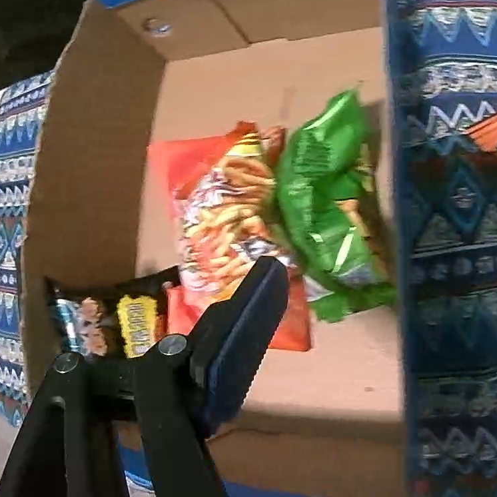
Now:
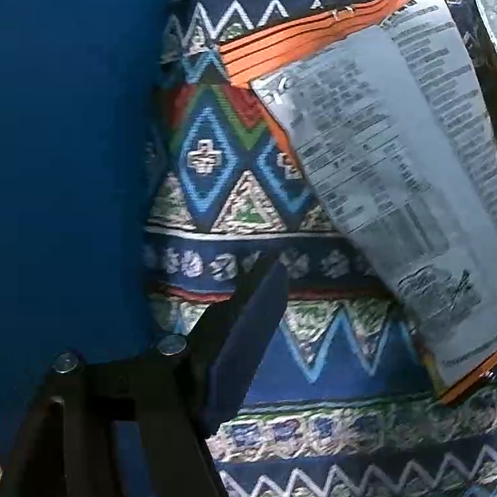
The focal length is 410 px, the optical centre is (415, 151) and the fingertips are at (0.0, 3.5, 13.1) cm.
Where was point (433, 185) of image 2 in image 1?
out of view
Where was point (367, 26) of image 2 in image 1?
out of view
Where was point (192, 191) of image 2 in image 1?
[458, 220]
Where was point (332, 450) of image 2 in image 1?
out of view
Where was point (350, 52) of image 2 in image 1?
out of view
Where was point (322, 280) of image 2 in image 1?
out of view
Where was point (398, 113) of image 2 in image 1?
out of view
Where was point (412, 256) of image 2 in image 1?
out of view
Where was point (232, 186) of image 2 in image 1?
[484, 214]
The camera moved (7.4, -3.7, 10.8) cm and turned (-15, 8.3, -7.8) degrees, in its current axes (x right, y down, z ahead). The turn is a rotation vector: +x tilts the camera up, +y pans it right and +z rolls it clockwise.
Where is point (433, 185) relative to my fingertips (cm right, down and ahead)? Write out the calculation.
Same point in image 1: out of view, so can't triangulate
Depth ~ 12.9 cm
Right of the camera = (x - centre x) * depth / focal length = (433 - 415) * 12.9 / 410 = 0.6 cm
Down from the camera = (y - centre y) * depth / focal length = (185 - 151) * 12.9 / 410 = 1.1 cm
From the fingertips = (right, down, depth) - fingertips = (0.6, 1.1, 12.9) - (0.0, 3.5, 13.1) = (0.6, -2.4, -0.2) cm
Between the fingers? no
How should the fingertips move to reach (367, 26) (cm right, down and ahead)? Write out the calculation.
Same point in image 1: out of view, so can't triangulate
Depth ~ 13.6 cm
Right of the camera ~ -1.7 cm
Down from the camera ~ -4.3 cm
From the fingertips = (right, down, depth) - fingertips = (-1.7, -4.3, 13.6) - (0.0, 3.5, 13.1) = (-1.7, -7.8, 0.5) cm
Between the fingers? no
